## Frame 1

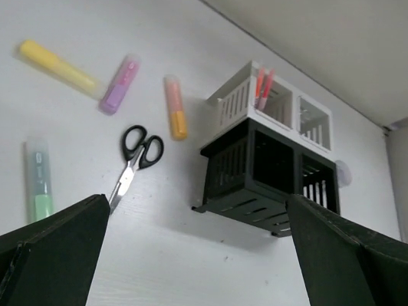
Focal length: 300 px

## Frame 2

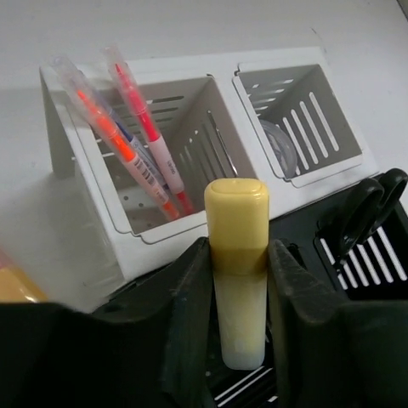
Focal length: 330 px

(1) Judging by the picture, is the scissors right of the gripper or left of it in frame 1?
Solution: Left
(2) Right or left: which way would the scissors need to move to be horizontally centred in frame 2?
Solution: Left
